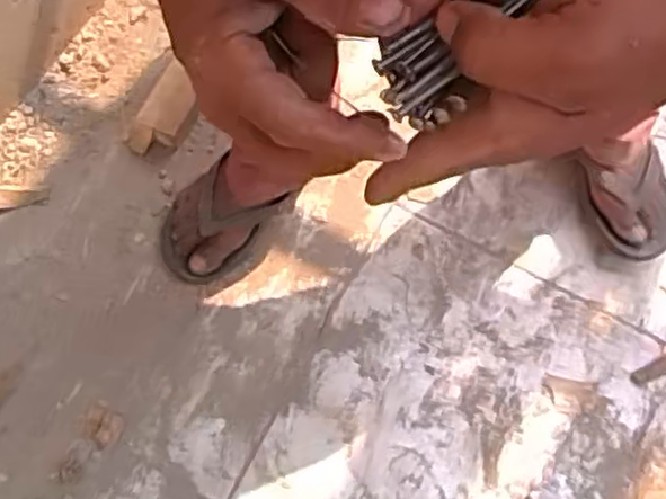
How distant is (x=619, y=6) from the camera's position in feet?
0.77

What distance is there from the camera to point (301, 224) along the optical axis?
0.93 metres

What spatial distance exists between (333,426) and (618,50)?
2.216 feet

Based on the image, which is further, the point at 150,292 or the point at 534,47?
the point at 150,292

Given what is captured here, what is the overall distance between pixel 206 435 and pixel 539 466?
1.166 ft

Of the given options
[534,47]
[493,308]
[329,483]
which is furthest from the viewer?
[493,308]

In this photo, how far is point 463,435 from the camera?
0.87 m

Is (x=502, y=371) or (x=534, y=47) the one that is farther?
(x=502, y=371)

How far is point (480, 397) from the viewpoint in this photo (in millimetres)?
891

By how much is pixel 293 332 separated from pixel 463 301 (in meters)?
0.20

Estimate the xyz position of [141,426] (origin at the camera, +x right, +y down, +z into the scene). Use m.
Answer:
(-0.210, 0.192, 0.827)

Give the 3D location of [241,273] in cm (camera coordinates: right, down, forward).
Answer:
(-10.9, 2.7, 90.0)

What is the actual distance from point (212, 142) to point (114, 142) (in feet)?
0.41

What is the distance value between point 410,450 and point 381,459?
33 mm

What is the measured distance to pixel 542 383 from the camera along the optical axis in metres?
0.90

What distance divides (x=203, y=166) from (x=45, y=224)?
20.6cm

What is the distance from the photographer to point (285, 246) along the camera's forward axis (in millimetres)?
921

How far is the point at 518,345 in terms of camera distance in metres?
0.91

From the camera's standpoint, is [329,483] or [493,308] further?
[493,308]

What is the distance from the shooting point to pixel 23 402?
0.81 metres

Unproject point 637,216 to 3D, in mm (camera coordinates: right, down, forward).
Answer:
(336, -39, 917)

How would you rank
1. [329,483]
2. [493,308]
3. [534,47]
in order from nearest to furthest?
1. [534,47]
2. [329,483]
3. [493,308]

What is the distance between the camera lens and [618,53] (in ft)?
0.77
